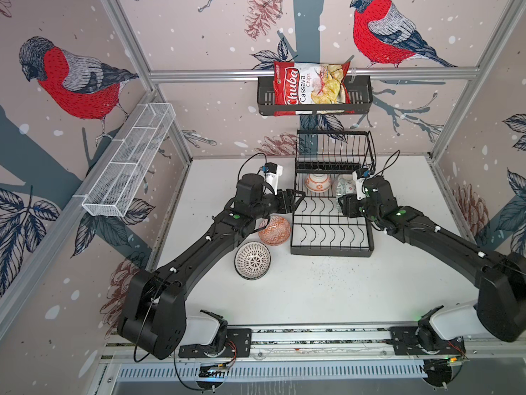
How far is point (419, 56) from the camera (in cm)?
92.9
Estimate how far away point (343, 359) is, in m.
0.727
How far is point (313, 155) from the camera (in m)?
1.193
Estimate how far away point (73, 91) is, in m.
0.663
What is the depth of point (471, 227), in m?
1.028
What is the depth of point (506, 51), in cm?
85.1
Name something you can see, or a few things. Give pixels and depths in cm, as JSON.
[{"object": "black white lattice bowl", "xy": [252, 260], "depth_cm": 86.6}, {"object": "red cassava chips bag", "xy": [295, 83], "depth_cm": 88.2}]
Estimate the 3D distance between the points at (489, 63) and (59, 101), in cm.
128.1
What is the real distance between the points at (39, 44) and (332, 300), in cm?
100.8
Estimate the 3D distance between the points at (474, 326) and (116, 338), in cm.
94.8
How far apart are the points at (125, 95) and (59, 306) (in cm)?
62.1
